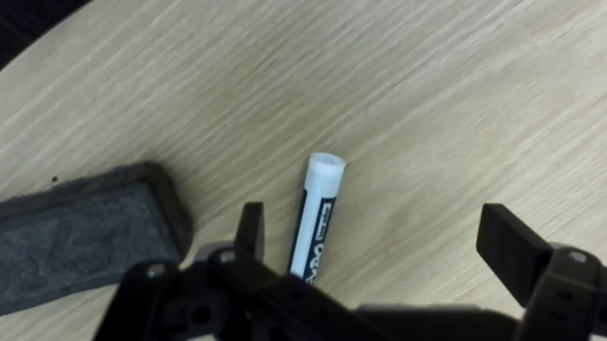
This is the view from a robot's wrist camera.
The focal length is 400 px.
**Depth of the marker at pixel (319, 210) from the viewer?
A: 0.139 m B: 0.291 m C: 0.201 m**
C

**depth from camera for the eraser at pixel (57, 248)
A: 0.334 m B: 0.055 m C: 0.183 m D: 0.100 m**
C

**Determine whether the surface at (173, 204) is positioned at a distance of less than 0.3 m from the camera.
A: Yes B: No**
A

**In three-dimensional space, how far apart are the eraser at pixel (57, 248) and the surface at (503, 147)?
A: 0.111 m B: 0.231 m C: 0.332 m D: 0.160 m**
B

**Give me the range from the camera to the surface at (12, 247).
A: 0.182 m B: 0.375 m C: 0.772 m D: 1.592 m**
A

**What's the z-distance of the surface at (433, 206) from the camera?
A: 0.111 m B: 0.159 m C: 0.228 m D: 0.078 m**
C

